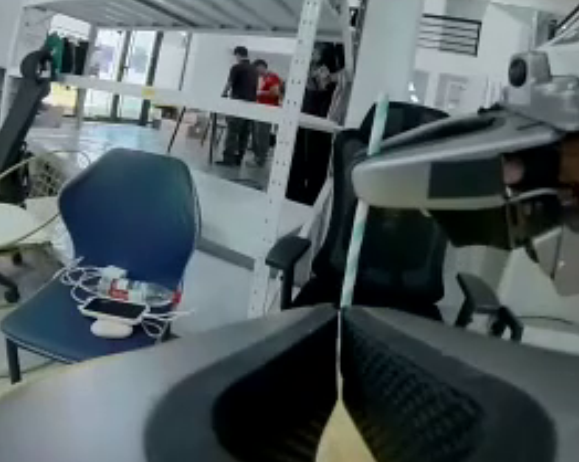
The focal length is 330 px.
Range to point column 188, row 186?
103.2 cm
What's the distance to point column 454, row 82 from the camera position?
538.3 cm
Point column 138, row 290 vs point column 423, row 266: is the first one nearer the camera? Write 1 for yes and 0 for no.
1
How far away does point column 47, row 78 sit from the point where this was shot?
128.0 cm
